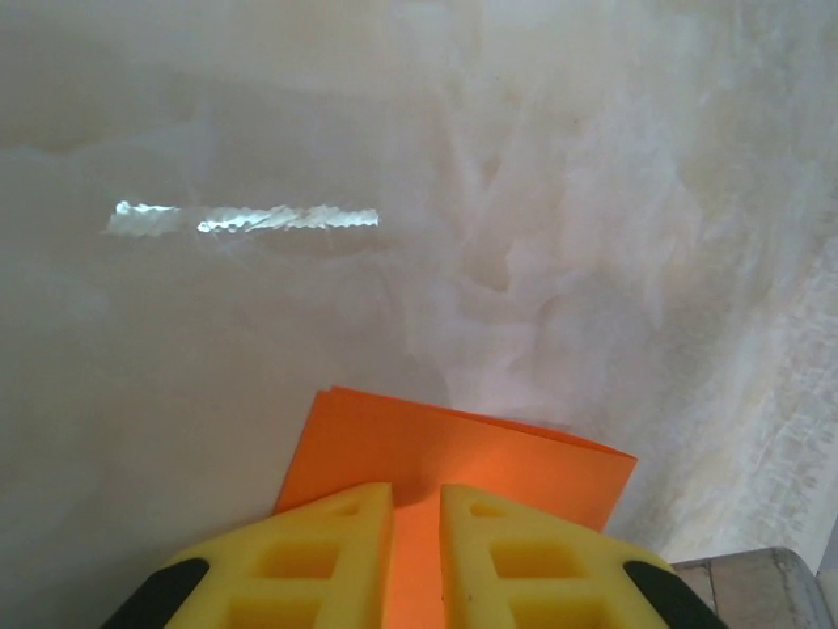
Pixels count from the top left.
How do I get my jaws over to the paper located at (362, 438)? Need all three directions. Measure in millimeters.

Left 9 mm; up 17 mm; back 1 mm.

